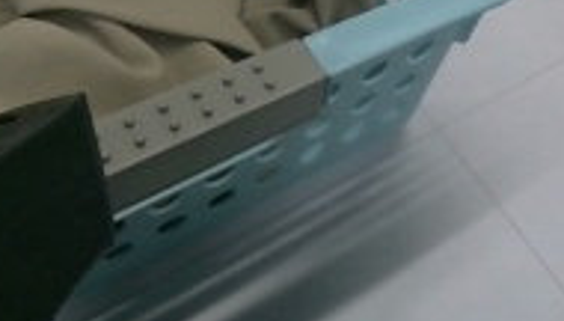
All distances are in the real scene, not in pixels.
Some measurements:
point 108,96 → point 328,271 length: 7.8 cm
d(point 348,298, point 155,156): 9.4 cm
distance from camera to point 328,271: 19.1 cm
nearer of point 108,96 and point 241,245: Point 108,96
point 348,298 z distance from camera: 18.8 cm
